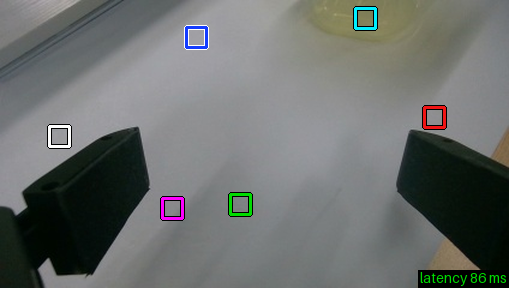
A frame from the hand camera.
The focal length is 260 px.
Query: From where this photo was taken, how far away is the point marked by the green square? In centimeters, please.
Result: 12.2 cm
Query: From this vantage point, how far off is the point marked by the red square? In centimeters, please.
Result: 13.7 cm
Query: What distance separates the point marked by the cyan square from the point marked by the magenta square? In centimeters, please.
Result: 16.8 cm
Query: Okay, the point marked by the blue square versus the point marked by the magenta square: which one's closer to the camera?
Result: the point marked by the magenta square
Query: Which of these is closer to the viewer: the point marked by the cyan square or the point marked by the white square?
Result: the point marked by the white square
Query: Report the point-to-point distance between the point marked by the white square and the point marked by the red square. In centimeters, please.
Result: 20.5 cm
